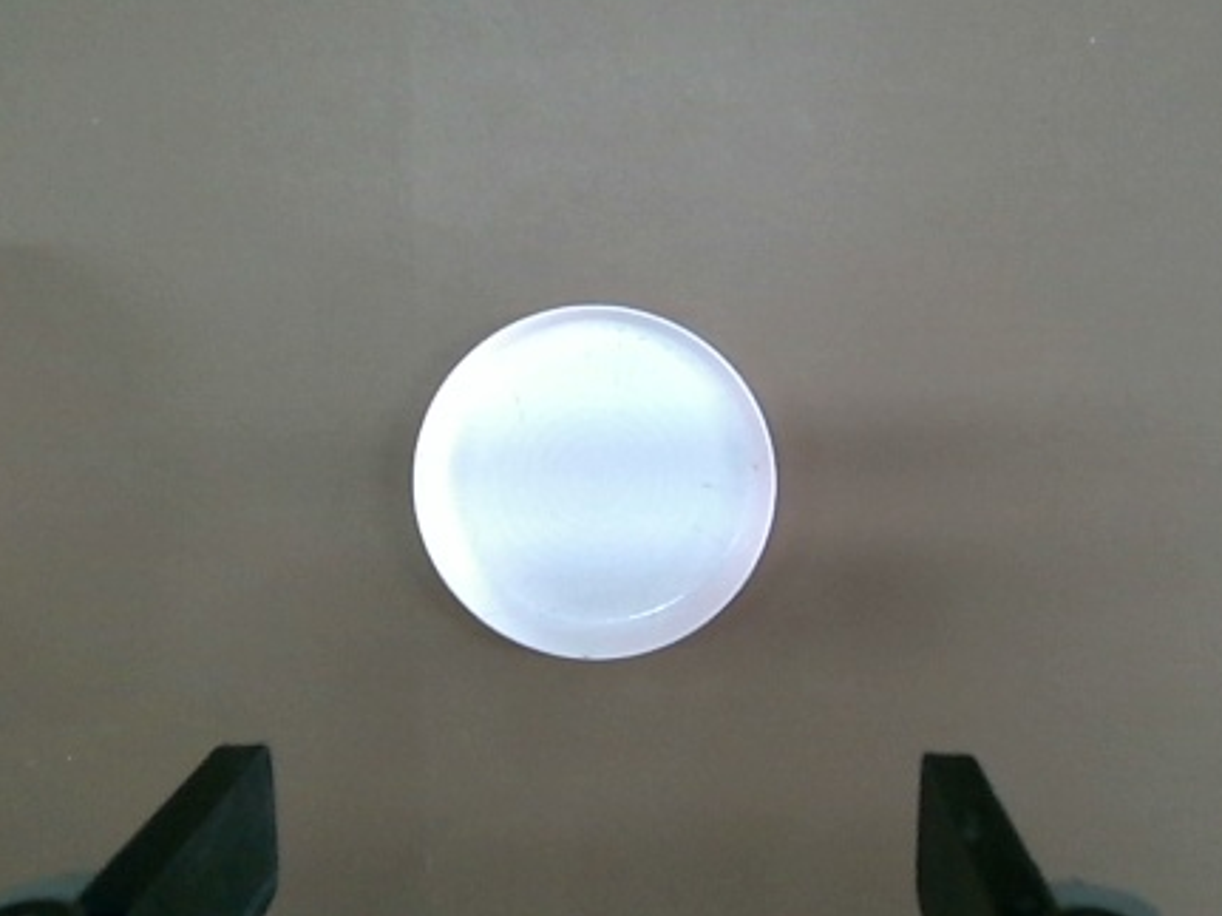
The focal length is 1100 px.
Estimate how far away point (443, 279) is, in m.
0.565
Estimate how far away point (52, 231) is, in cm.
55.6
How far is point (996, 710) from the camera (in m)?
0.600
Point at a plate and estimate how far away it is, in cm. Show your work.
Pixel: (596, 458)
Edges: (415, 483), (775, 483)
Size in pixels = 775 - 415 = 360 px
Real size ≈ 18.5 cm
Distance = focal length · real size / size in pixels = 1100 · 18.5 / 360 = 56.5 cm
